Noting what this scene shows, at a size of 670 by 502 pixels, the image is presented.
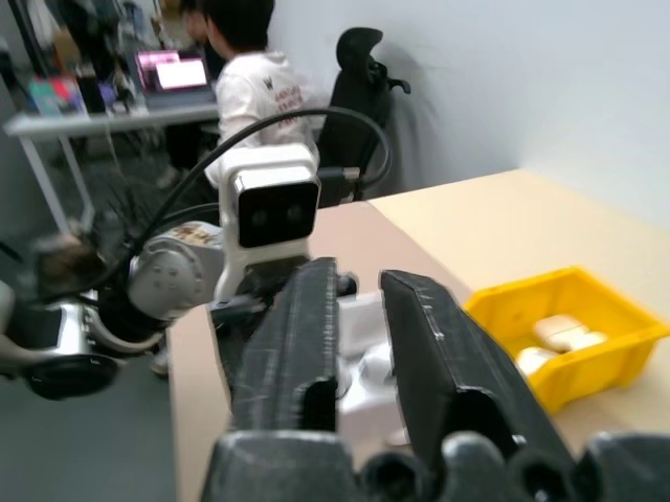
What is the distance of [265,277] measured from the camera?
8.74 inches

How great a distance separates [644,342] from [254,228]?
14.22 inches

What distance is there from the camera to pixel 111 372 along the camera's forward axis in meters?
0.34

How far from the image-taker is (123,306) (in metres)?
0.32

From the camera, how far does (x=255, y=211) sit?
8.11 inches

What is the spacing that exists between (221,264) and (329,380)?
0.24 meters

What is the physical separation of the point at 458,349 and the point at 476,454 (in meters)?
0.02

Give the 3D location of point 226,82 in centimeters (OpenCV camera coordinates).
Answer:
(-24.5, -40.2, 98.0)

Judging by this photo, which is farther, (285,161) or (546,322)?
(546,322)

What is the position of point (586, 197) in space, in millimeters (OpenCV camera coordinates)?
(483, -101, 771)

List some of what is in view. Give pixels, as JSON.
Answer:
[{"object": "desk", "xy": [105, 120]}]

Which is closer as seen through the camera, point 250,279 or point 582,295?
point 250,279

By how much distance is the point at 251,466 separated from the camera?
4.6 cm

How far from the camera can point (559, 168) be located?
0.83m

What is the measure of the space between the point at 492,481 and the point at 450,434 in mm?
16

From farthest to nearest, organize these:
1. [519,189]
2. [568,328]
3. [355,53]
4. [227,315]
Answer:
1. [355,53]
2. [519,189]
3. [568,328]
4. [227,315]

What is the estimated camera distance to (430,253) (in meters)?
0.62

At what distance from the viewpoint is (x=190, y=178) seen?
26.2 cm
